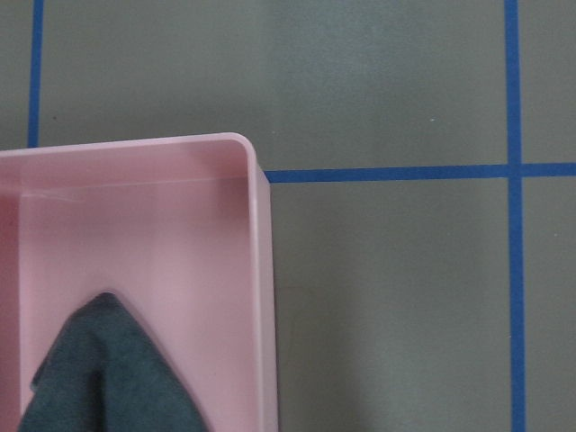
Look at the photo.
Question: Say whether the surface at 498,269 sits closer to the lens than the surface at 47,157 does.
[A] Yes [B] No
Answer: [B] No

Question: Give an estimate of the distance between the surface at 173,334 and the surface at 498,269.
[A] 0.26 m [B] 0.15 m
Answer: [A] 0.26 m

Question: Range to the surface at 173,334?
[A] 0.34 m [B] 0.20 m
Answer: [A] 0.34 m

Question: distance from the surface at 212,340 to the surface at 444,410?
[A] 0.19 m [B] 0.39 m [C] 0.81 m [D] 1.67 m
Answer: [A] 0.19 m

